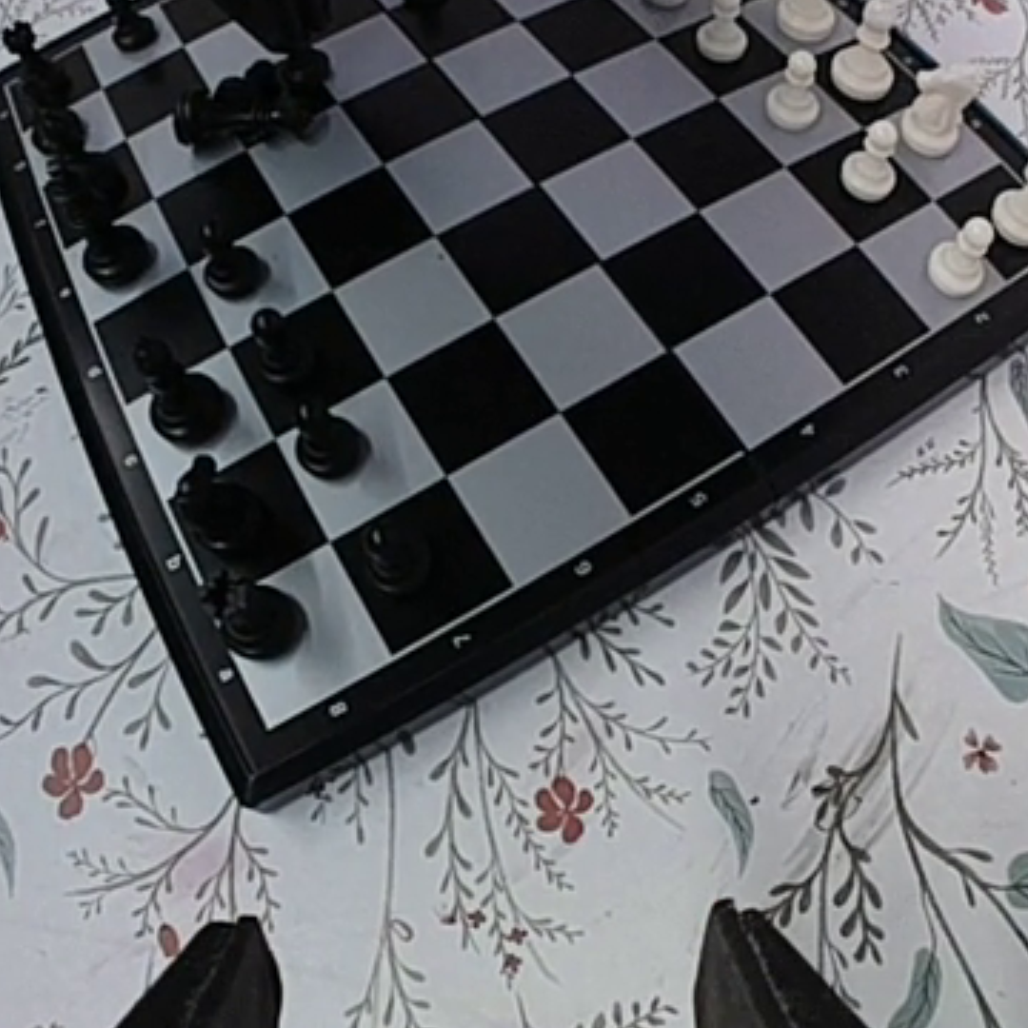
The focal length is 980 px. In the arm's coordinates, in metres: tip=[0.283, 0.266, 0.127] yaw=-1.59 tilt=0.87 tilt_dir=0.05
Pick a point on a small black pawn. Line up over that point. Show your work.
Small black pawn: pixel (395, 558)
Going straight down, the gripper lands at: (524, 918)
Gap right in the image ≈ -0.025 m
Gap up in the image ≈ 0.080 m
Image right, in the arm's axes = (cos(yaw), sin(yaw)) = (cos(-1.59), sin(-1.59)) = (-0.019, -1.000)
Image up, in the arm's axes = (-sin(yaw), cos(yaw)) = (1.000, -0.019)
Move = gap right × image right + gap up × image up = -0.025 × (-0.019, -1.000) + 0.080 × (1.000, -0.019) = (0.080, 0.023) m
New position = tip + move = (0.283, 0.266) + (0.080, 0.023) = (0.363, 0.289) m
Length of the move = √(0.080² + 0.023²) = 0.083 m
Lined up to begin with (within 0.02 m)? 0.083 ≥ 0.02, so no
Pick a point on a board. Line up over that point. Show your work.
Board: pixel (606, 315)
Going straight down, the gripper lands at: (524, 918)
Gap right in the image ≈ 0.027 m
Gap up in the image ≈ 0.144 m
Image right, in the arm's axes = (cos(yaw), sin(yaw)) = (cos(-1.59), sin(-1.59)) = (-0.019, -1.000)
Image up, in the arm's axes = (-sin(yaw), cos(yaw)) = (1.000, -0.019)
Move = gap right × image right + gap up × image up = 0.027 × (-0.019, -1.000) + 0.144 × (1.000, -0.019) = (0.143, -0.030) m
New position = tip + move = (0.283, 0.266) + (0.143, -0.030) = (0.426, 0.236) m
Length of the move = √(0.143² + (-0.030)²) = 0.146 m
Lined up to begin with (within 0.02 m)? 0.146 ≥ 0.02, so no
